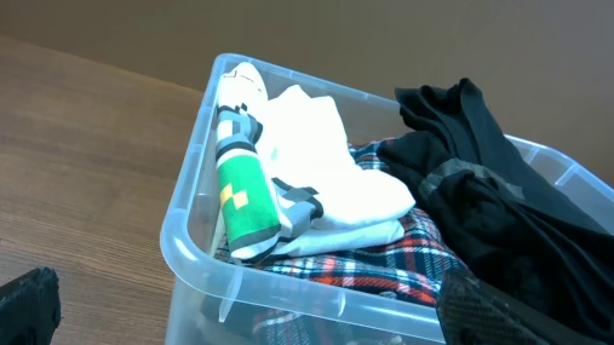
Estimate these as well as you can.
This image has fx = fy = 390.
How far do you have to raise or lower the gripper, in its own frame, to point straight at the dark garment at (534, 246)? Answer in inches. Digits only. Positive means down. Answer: 3.2
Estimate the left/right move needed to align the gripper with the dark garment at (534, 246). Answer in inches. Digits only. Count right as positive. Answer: 6.7
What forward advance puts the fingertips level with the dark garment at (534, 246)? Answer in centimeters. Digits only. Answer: 11.2
